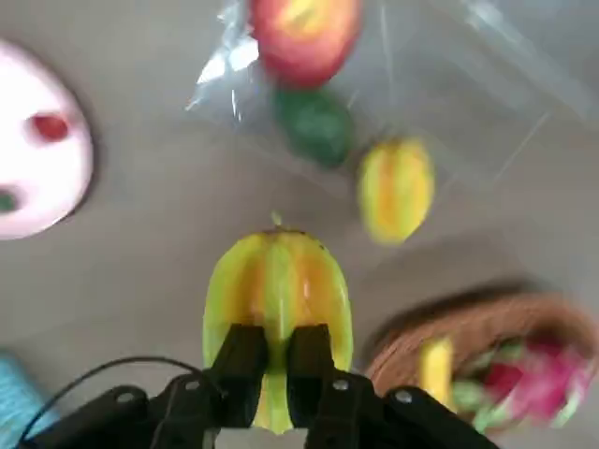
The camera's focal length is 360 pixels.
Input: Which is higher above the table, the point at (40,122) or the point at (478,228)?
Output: the point at (40,122)
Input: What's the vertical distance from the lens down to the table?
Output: approx. 40.7 centimeters
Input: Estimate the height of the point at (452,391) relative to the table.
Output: approx. 3.7 centimeters
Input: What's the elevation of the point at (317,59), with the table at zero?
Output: approx. 16.1 centimeters
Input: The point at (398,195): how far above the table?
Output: approx. 9.0 centimeters
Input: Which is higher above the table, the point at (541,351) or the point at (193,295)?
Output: the point at (541,351)
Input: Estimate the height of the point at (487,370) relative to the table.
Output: approx. 3.1 centimeters
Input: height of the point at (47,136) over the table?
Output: approx. 2.0 centimeters
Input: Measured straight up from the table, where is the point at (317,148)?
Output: approx. 8.1 centimeters
